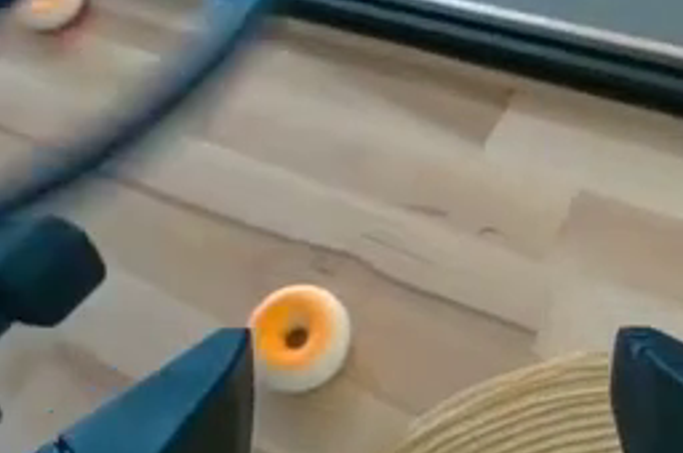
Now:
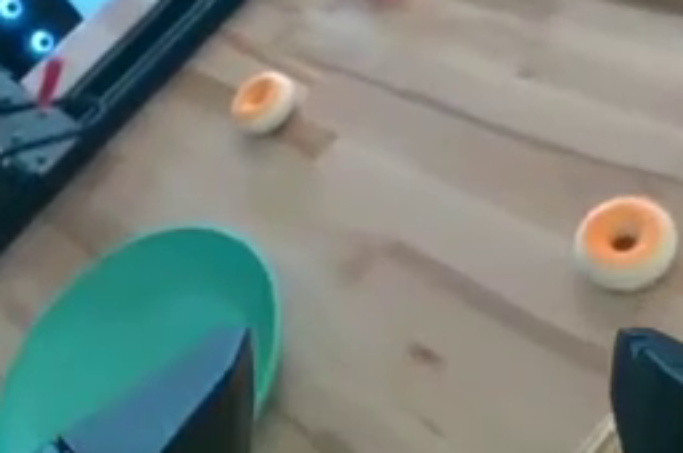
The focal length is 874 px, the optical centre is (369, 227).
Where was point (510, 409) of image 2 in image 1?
out of view
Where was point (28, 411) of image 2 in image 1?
out of view
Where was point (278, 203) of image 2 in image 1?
out of view
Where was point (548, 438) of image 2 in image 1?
out of view
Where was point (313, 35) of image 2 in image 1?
out of view
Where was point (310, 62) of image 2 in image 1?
out of view
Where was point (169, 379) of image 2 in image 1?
on the gripper
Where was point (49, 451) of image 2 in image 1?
on the gripper
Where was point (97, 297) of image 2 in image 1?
out of view
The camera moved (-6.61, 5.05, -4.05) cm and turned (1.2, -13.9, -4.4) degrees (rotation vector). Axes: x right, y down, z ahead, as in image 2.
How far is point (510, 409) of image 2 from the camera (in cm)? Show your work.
Match in image 1: out of view, so can't triangulate
Depth ≈ 41.2 cm
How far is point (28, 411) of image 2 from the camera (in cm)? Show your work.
Match in image 1: out of view, so can't triangulate
Depth ≈ 52.7 cm
